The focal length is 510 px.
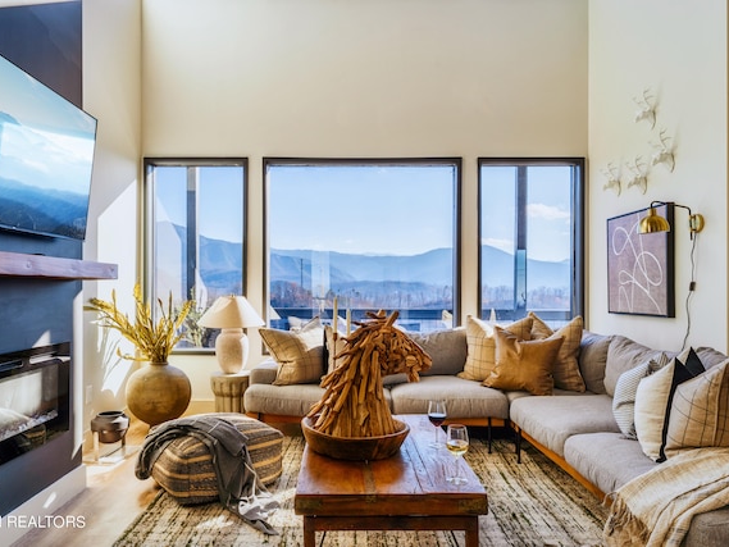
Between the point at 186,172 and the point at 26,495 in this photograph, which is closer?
the point at 26,495

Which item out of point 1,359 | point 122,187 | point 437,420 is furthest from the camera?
point 122,187

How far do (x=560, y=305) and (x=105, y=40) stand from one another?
459 cm

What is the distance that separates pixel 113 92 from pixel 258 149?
126 centimetres

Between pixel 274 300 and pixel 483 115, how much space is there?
8.73ft

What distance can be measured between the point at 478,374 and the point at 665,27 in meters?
2.81

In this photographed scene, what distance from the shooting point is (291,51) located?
4.83 meters

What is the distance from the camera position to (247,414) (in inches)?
153

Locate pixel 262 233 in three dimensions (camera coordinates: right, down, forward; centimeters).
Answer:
(-97, -38, 487)

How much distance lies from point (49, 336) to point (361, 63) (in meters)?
3.50

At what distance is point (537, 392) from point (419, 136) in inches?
101

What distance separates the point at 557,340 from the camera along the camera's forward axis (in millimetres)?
3724

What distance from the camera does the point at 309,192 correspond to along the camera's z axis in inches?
195

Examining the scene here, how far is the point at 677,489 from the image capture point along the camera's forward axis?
1.87 meters

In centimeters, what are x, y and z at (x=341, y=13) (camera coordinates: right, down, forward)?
(-21, -245, 481)

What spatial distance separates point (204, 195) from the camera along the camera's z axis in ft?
16.3

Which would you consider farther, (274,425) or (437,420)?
(274,425)

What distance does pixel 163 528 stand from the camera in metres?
2.57

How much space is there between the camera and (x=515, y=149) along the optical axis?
4.80 metres

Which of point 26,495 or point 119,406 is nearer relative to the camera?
point 26,495

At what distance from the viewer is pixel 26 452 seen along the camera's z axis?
258cm

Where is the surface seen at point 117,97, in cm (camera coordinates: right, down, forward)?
(-209, -149, 439)

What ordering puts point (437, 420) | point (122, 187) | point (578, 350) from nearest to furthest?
point (437, 420) < point (578, 350) < point (122, 187)
